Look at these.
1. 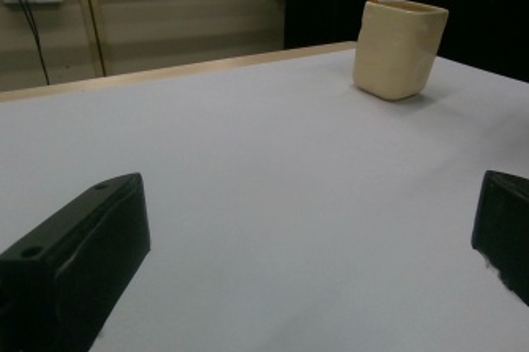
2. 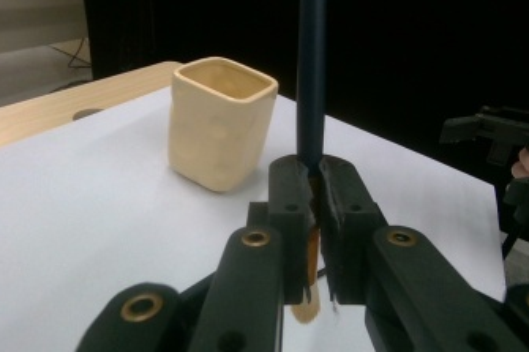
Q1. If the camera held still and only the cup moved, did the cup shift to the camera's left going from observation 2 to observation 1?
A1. no

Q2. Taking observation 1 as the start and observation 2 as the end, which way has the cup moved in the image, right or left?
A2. left

